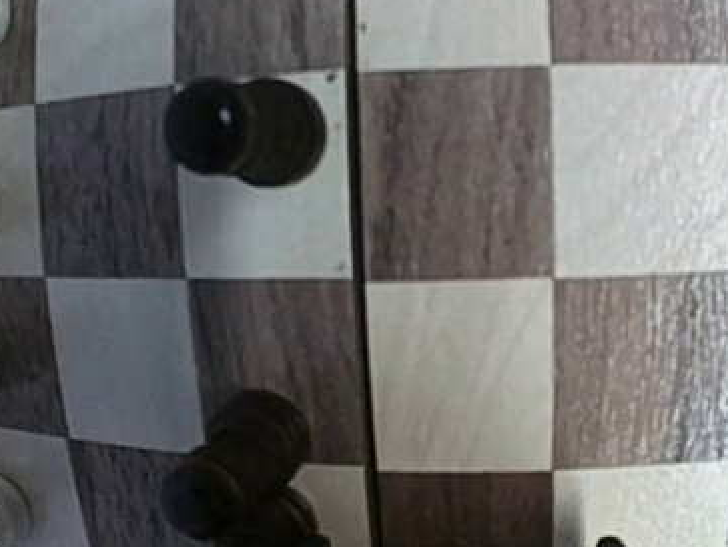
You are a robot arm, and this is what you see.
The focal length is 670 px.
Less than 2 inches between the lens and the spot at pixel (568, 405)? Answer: No.
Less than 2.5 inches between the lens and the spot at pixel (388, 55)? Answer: No.
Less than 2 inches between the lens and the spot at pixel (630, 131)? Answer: No.
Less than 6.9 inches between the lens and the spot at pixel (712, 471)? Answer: Yes.
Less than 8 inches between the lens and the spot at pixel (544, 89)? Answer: Yes.
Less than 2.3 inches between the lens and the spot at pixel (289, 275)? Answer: No.
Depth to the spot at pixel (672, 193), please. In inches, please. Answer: 3.5 inches.
